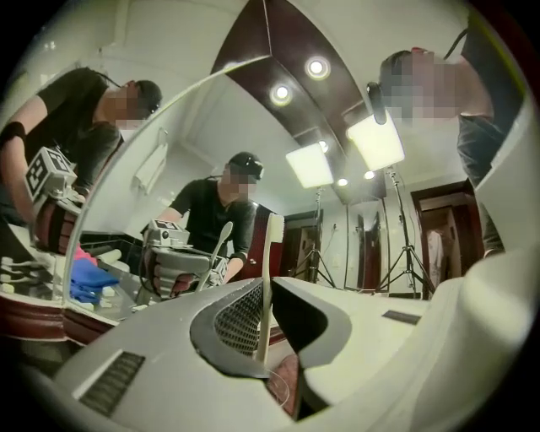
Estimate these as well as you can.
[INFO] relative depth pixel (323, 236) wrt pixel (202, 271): 1.52m
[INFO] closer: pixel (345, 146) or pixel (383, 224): pixel (345, 146)
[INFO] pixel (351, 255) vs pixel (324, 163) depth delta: 0.41m
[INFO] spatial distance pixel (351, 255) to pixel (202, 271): 1.66m
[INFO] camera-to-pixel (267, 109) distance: 0.77m
